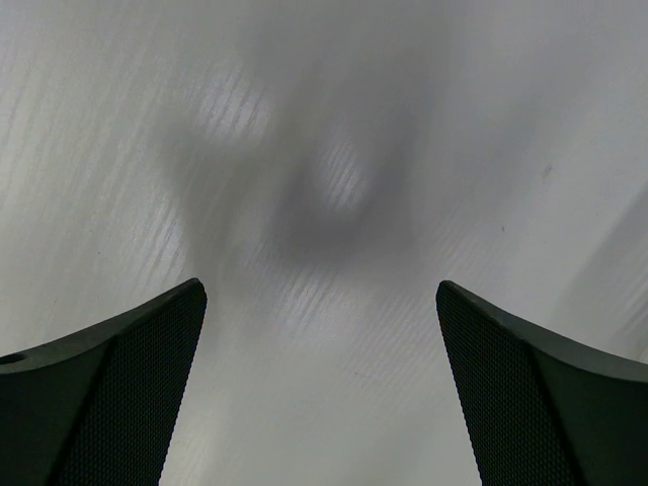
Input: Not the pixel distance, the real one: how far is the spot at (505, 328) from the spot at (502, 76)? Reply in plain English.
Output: My estimate is 97 mm.
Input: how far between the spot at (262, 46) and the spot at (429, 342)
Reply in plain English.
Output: I'd say 142 mm.
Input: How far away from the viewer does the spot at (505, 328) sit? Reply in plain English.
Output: Approximately 98 mm.
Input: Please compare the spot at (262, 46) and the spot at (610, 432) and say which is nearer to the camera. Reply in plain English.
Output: I'd say the spot at (610, 432).
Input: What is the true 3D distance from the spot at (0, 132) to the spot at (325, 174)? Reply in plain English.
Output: About 114 mm, straight-line.
